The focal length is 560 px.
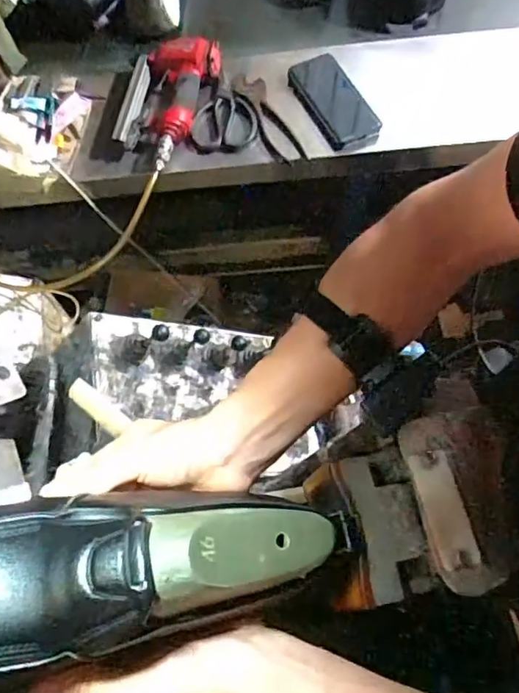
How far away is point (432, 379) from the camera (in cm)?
43.7

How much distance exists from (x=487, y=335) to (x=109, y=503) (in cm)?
29.5

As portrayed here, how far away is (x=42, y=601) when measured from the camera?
1.006 ft

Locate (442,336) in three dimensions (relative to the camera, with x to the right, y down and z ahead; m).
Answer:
(0.141, -0.007, 0.429)

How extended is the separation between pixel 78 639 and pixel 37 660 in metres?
0.022

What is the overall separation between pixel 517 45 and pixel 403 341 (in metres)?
0.706

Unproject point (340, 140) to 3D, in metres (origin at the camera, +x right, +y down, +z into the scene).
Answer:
(0.126, -0.319, 0.865)

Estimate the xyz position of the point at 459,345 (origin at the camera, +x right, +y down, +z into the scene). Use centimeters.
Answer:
(15.4, -0.1, 42.6)

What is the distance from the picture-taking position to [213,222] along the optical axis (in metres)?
1.355

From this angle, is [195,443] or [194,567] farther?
[195,443]

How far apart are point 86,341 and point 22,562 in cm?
45.6

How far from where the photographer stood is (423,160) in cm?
86.9

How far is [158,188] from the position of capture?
2.994 feet

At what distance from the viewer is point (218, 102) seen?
0.924 m

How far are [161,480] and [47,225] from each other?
70.7cm

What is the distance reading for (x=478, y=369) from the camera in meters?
0.426

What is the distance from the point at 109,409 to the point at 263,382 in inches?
7.63

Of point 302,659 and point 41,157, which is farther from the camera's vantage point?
point 41,157

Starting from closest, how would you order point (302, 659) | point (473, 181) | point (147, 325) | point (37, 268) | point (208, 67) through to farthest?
point (302, 659) → point (473, 181) → point (147, 325) → point (208, 67) → point (37, 268)

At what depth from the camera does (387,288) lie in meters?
0.439

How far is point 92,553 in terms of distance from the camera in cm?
31.5

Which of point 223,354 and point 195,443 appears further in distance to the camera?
point 223,354

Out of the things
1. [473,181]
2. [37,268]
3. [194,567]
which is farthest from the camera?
[37,268]
